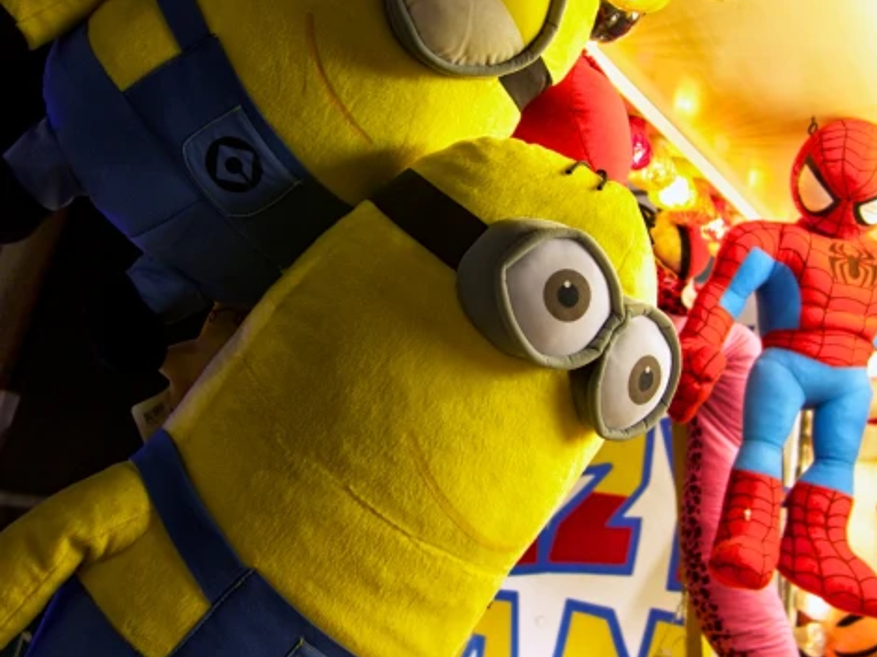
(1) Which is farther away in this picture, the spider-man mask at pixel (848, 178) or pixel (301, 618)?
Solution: The spider-man mask at pixel (848, 178), by depth.
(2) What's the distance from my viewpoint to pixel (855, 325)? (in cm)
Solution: 153.0 centimeters.
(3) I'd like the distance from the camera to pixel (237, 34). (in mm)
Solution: That's 1011 millimeters.
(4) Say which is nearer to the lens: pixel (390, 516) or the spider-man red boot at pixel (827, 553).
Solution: Pixel (390, 516) is in front.
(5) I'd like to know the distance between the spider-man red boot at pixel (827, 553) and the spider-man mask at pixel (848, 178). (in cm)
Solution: approx 44.9 centimeters
